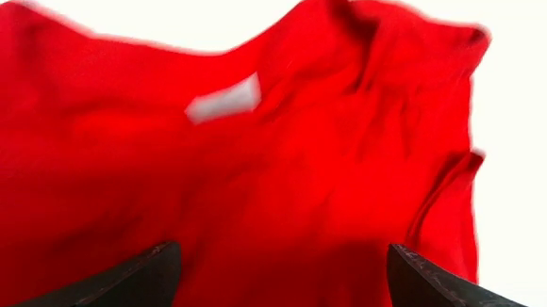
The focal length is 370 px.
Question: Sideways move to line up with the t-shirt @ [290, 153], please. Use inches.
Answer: 0.1 in to the right

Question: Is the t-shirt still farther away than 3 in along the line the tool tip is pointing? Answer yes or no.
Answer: No

